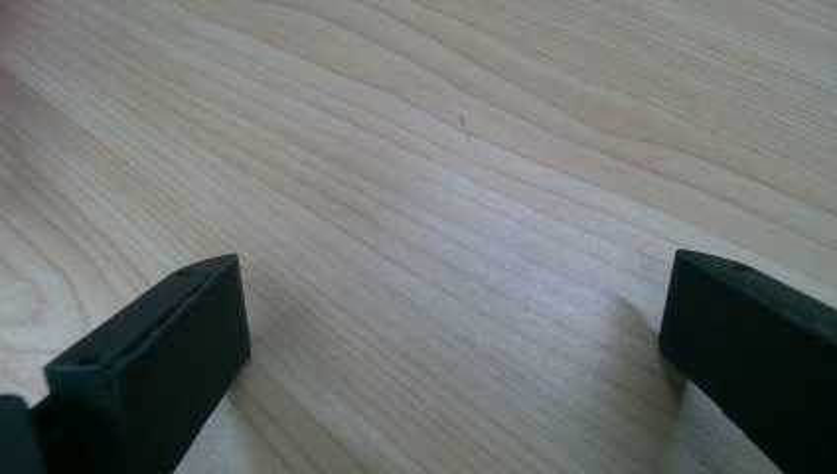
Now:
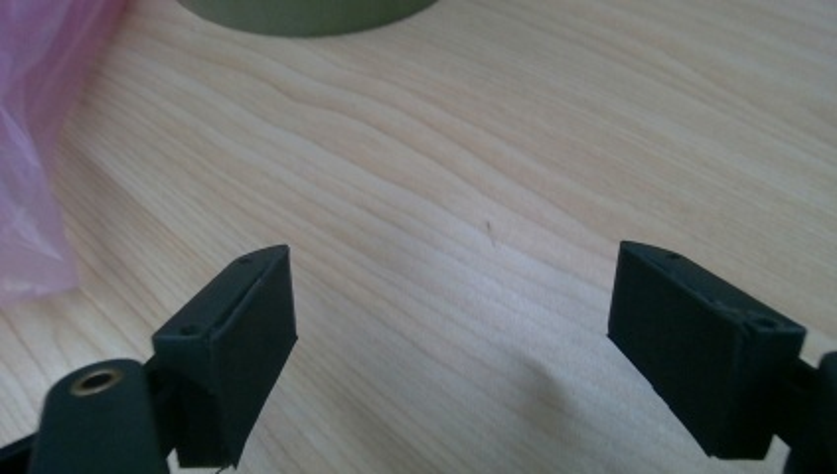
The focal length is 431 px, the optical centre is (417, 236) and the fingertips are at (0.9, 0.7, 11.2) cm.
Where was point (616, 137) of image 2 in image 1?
[611, 22]
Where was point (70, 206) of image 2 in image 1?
out of view
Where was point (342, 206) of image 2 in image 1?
[294, 106]
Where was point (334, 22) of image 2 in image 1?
out of view
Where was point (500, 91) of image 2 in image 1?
out of view
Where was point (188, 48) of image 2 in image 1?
out of view
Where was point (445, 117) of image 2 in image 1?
[413, 8]
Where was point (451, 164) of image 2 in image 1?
[419, 57]
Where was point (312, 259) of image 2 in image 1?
[259, 163]
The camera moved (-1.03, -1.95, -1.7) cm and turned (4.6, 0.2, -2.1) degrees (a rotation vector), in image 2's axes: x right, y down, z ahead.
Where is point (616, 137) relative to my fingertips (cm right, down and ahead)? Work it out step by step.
Match in image 1: (611, 22)
Lens distortion: small
Corrected for the turn = (611, 22) rotated by (-4.6, -0.2, 2.1) degrees = (609, 71)
Disparity in y = 71 − 137 = -66 px
Pixels from centre = 71 − 236 = -165 px
Depth = (focal length × move down − pixels from centre × move ahead) / disparity = (431 × (-1.95) − (-165) × (-1.7)) / (-66) = (-840.45 − 280.5) / (-66) = -1120.95 / (-66) = 17.0 cm
Right of the camera = (x − centre x) × depth / focal length = (616 − 417) × 17.0 / 431 = 7.8 cm
Down from the camera = (y − centre y) × depth / focal length = (137 − 236) × 17.0 / 431 = -3.9 cm
Offset = (right, down, depth) − fingertips = (7.8, -3.9, 17.0) − (0.9, 0.7, 11.2) = (6.9, -4.6, 5.8) cm
Would the fingertips close on that exact spot? no
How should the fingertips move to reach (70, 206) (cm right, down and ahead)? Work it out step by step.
Match in image 1: out of view, so can't triangulate
Depth ≈ 14.5 cm
Right of the camera = (x − centre x) × depth / focal length = (70 − 417) × 14.5 / 431 = -11.7 cm
Down from the camera = (y − centre y) × depth / focal length = (206 − 236) × 14.5 / 431 = -1.0 cm
Offset = (right, down, depth) − fingertips = (-11.7, -1.0, 14.5) − (0.9, 0.7, 11.2) = (-12.6, -1.7, 3.3) cm
Would the fingertips close on that exact spot? no
